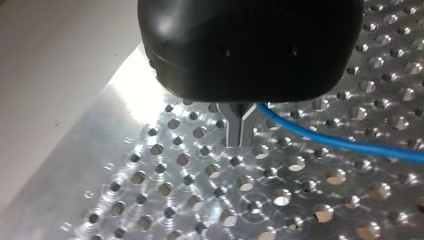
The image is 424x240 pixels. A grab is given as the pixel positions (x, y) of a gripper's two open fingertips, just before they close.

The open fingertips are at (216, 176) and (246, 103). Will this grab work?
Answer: No

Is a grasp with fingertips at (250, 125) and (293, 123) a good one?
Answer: Yes

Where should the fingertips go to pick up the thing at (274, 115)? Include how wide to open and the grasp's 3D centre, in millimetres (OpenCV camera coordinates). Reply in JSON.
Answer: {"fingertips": [[257, 163], [286, 91]], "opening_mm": 50, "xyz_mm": [32, -2, 170]}

